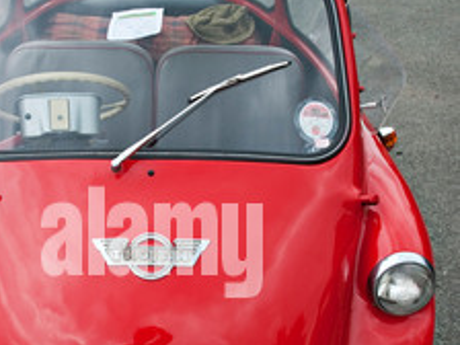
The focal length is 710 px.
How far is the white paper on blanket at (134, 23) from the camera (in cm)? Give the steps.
Edge pixels: (107, 26), (163, 24)
Real size ≈ 22.2 cm
Size in the image = √((163 − 107)² + (26 − 24)²) = 56 px
Depth = focal length × real size ÷ size in the image = 710 × 22.2 ÷ 56 = 281.5 cm
